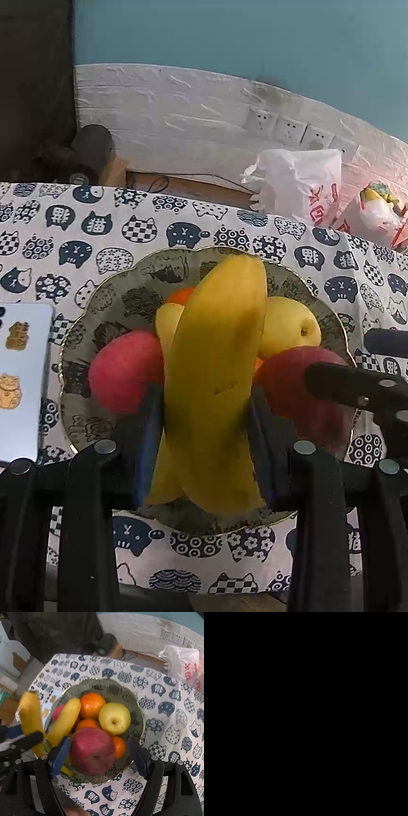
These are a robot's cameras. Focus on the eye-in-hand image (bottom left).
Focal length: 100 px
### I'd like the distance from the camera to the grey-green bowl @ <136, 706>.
about 6.9 inches

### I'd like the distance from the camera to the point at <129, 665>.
about 9.7 inches

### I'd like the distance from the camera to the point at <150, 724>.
about 7.4 inches

